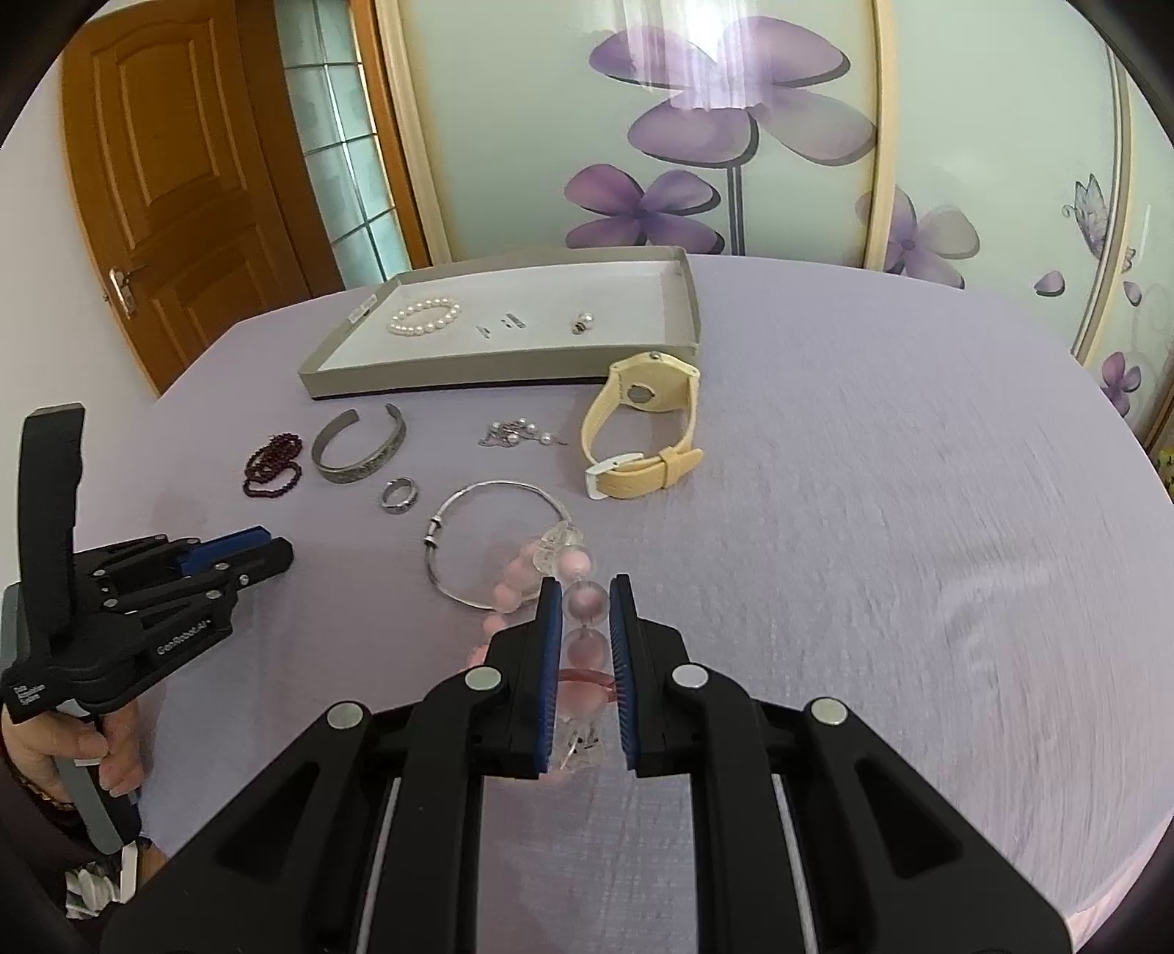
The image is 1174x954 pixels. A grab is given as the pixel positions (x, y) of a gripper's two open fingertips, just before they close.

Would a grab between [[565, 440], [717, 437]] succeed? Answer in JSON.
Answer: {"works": true}

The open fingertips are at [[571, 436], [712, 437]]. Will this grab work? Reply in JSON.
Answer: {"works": true}

